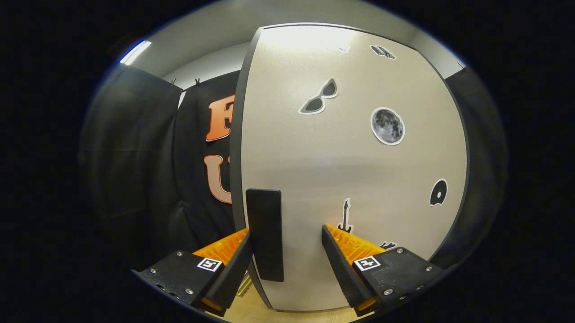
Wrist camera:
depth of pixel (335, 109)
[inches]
About 5.4in
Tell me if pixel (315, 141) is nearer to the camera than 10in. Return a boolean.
True
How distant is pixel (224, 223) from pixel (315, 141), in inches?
About 31.8in
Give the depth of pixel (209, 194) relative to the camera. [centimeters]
About 72.7cm
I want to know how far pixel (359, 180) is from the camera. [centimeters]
About 13.7cm
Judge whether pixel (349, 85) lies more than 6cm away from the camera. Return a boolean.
True
